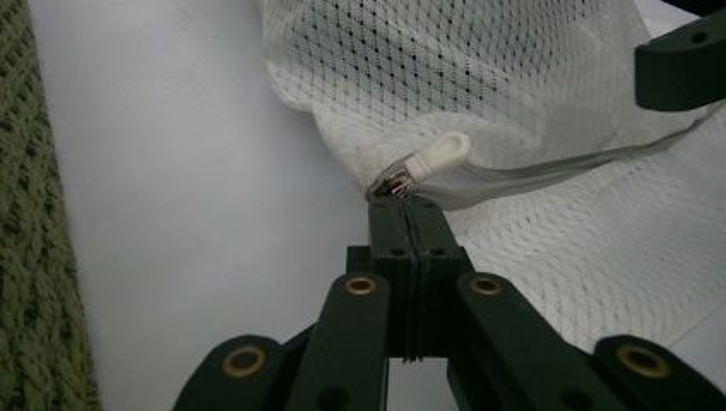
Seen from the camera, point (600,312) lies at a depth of 6 inches.
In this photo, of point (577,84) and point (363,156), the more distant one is point (577,84).
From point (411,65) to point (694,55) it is 4 inches.
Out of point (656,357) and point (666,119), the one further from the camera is point (666,119).
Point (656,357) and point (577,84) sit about 7 inches from each other.
